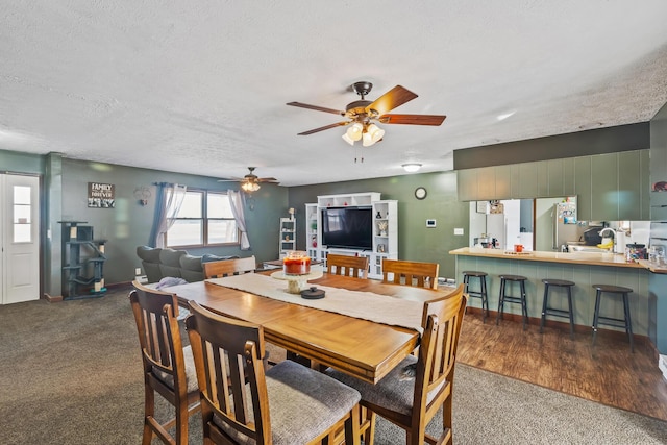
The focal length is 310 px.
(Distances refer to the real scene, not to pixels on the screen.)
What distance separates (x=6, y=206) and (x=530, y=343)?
744cm

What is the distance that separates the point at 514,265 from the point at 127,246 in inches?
259

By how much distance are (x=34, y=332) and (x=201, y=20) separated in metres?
4.06

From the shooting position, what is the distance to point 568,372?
264cm

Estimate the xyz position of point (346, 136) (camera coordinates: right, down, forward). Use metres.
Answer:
(0.11, -0.70, 2.50)

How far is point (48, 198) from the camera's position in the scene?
4.90 metres

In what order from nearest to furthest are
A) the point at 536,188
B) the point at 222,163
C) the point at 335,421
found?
the point at 335,421 < the point at 536,188 < the point at 222,163

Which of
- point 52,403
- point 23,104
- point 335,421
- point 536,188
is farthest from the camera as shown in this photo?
point 536,188

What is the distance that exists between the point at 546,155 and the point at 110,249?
7.16 metres

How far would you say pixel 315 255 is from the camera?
8.05m

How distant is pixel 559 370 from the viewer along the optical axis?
8.77 feet

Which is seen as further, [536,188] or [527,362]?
[536,188]

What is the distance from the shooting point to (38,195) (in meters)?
4.99

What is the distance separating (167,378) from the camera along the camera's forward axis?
5.12 feet

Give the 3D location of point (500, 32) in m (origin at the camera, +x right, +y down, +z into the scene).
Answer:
(0.96, -1.09, 1.77)

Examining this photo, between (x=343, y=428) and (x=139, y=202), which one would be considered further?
(x=139, y=202)

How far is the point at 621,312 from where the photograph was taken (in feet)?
11.1

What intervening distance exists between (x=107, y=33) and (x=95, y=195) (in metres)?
4.78

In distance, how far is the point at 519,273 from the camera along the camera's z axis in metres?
3.99

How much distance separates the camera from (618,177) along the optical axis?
3428 mm

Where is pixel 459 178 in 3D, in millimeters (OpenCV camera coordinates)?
(1836, -640, 4504)

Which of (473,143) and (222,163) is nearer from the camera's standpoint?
(473,143)

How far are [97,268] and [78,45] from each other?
14.5 feet
